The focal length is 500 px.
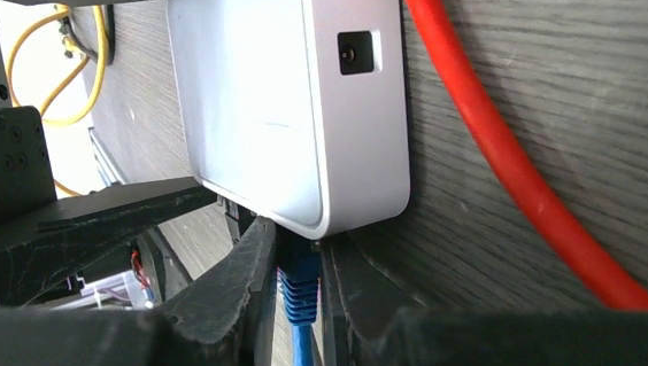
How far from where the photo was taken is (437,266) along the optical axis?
0.118 m

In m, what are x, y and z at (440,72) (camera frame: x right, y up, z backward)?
(0.021, 0.020, -0.090)

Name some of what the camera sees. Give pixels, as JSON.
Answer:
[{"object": "blue cable plug", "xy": [299, 283]}]

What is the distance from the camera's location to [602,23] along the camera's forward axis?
7.2 cm

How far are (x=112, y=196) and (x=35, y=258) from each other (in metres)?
0.041

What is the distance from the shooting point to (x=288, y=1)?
0.101 m

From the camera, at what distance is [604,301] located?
0.076 m

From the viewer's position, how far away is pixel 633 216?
0.075 metres

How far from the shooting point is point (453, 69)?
0.289ft

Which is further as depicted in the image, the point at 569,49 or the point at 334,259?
the point at 334,259

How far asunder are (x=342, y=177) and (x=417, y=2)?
0.038 meters

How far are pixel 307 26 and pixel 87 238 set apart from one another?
0.104m

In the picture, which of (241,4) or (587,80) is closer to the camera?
(587,80)

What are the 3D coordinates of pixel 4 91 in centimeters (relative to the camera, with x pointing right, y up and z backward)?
(-12.2, 3.5, -18.3)

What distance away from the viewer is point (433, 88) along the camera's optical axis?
10.4 centimetres

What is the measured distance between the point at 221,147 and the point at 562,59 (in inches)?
4.09

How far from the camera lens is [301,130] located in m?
0.109

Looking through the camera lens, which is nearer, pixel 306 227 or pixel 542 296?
pixel 542 296
